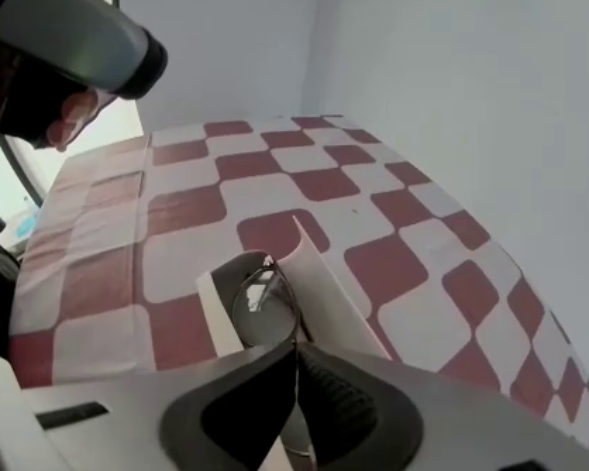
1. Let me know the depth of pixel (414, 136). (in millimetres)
781 millimetres.
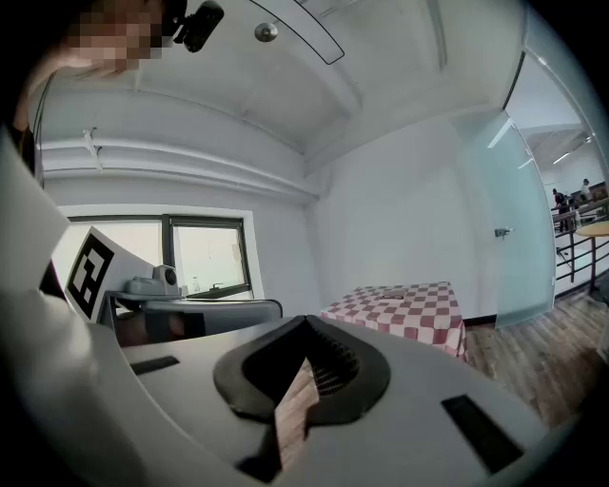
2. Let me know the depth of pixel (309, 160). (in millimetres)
2458 millimetres.
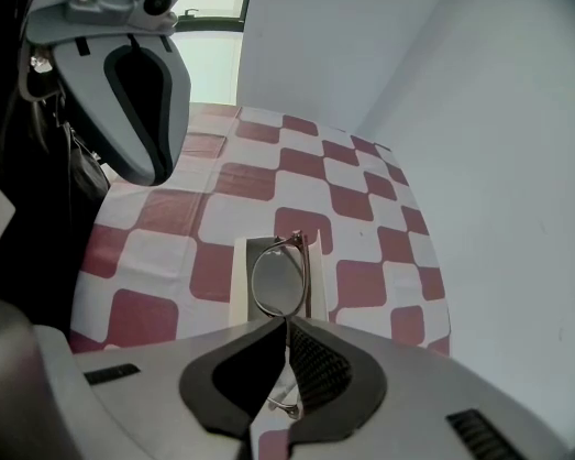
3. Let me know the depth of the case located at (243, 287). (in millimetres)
156 millimetres.
